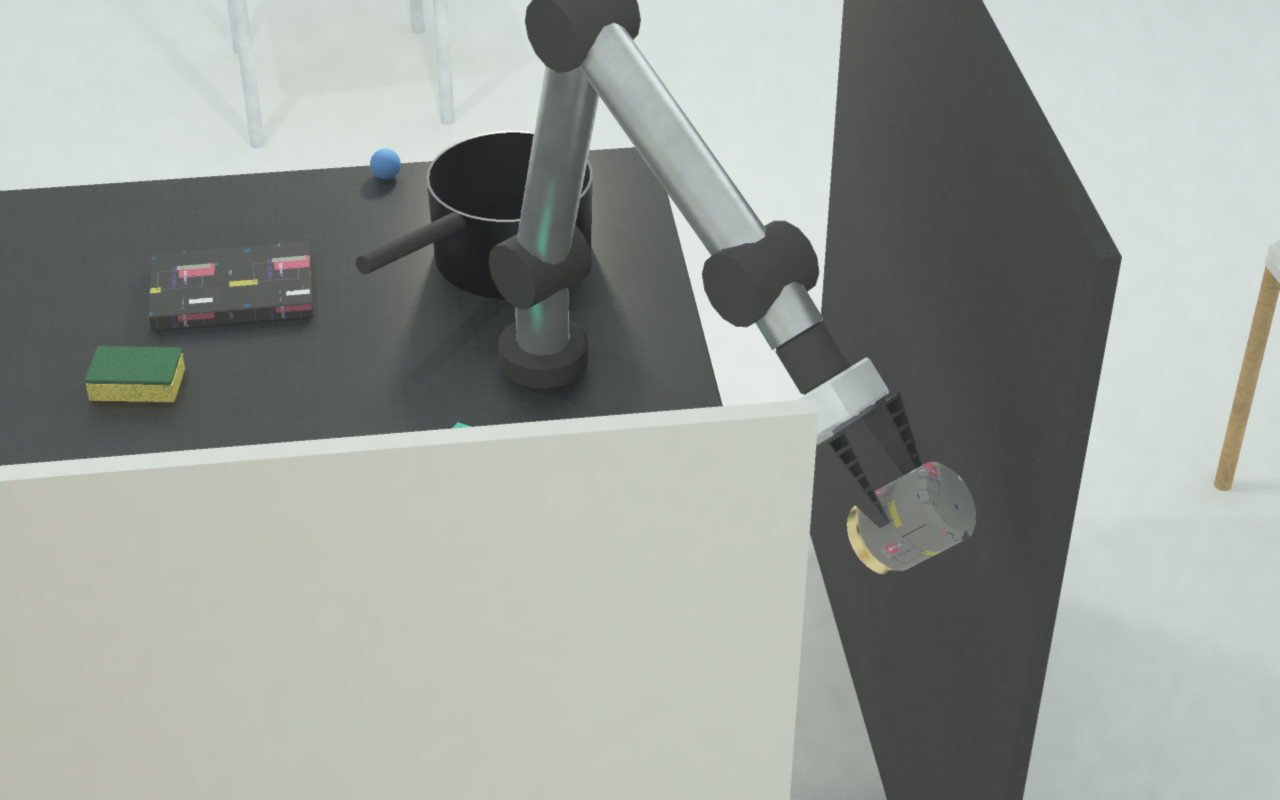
(1) how far away is the sponge at (135,374) from the camera in this shot
Solution: It's 2.32 m away.
(2) What distance is the jar at (915,519) from the camera at?
Solution: Somewhere near 1.96 m.
(3) Tell me the distance between the camera and the ball at (385,163).
Solution: It's roughly 2.66 m from the lens.
(4) From where this photo was taken, how far away is the spot at (209,320)?
Solution: Roughly 2.44 m.
(5) Where along the depth axis is the spot at (699,716), counting from the camera?
Solution: The depth is 2.06 m.
